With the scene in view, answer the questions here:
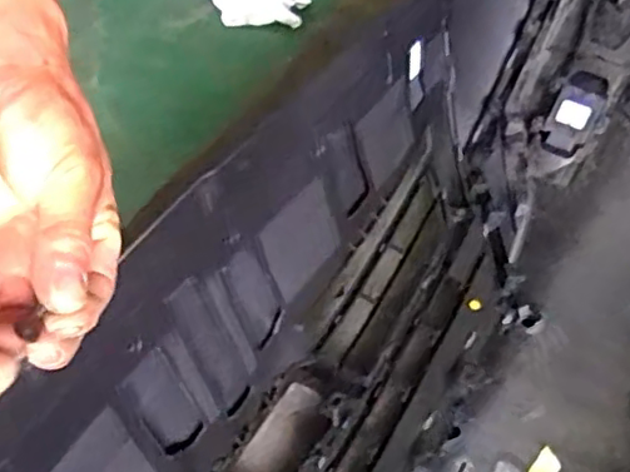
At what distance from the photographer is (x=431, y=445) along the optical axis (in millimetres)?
863

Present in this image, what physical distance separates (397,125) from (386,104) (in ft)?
0.19

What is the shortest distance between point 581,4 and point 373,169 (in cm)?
42.7

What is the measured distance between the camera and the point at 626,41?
109.0cm

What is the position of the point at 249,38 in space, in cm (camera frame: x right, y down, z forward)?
(-13.0, -39.3, 146.4)

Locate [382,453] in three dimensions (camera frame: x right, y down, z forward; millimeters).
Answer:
(74, 242, 840)

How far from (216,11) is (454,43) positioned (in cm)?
59.0

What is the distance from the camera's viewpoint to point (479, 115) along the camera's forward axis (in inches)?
45.53

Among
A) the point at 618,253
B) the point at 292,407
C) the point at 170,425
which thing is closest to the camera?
the point at 170,425

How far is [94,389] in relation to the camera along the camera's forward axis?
0.66 meters

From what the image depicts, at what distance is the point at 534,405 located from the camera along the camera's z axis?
0.93 metres

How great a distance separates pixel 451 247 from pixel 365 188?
0.505ft

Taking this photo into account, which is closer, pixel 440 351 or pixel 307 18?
pixel 440 351

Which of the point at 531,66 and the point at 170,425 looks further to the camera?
the point at 531,66

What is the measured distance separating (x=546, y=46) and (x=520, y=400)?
534 millimetres

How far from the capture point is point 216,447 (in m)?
0.80

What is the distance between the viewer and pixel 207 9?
153.9cm

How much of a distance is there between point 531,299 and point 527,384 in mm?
130

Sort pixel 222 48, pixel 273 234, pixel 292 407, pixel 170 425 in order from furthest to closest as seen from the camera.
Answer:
pixel 222 48
pixel 292 407
pixel 273 234
pixel 170 425

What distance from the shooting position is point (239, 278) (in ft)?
2.65

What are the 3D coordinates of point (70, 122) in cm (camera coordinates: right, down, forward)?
(-10.3, -4.8, 30.5)

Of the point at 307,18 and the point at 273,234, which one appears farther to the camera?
the point at 307,18

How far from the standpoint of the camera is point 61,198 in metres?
0.30
